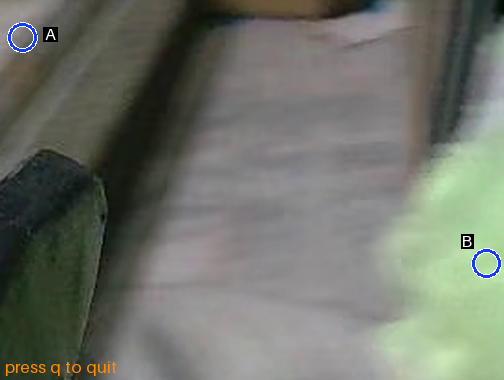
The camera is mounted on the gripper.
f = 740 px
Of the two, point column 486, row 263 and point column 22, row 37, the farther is point column 22, row 37.
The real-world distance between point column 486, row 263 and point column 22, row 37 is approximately 57 centimeters.
